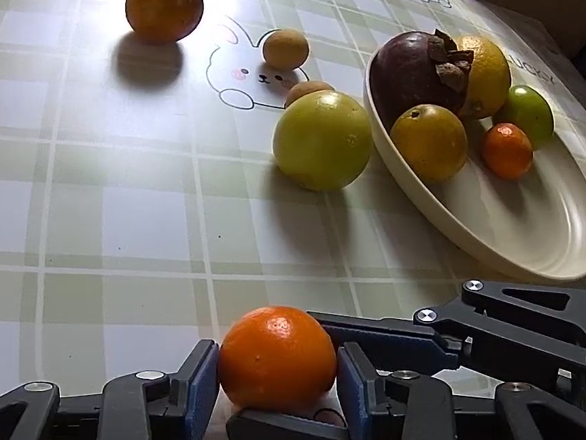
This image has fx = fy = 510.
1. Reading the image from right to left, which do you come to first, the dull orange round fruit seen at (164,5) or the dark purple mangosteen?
the dark purple mangosteen
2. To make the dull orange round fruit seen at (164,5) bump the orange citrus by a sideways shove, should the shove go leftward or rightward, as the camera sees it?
rightward
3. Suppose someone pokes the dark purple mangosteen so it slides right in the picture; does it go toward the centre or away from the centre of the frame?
away from the centre
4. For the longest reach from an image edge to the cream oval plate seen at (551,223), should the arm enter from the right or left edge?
left
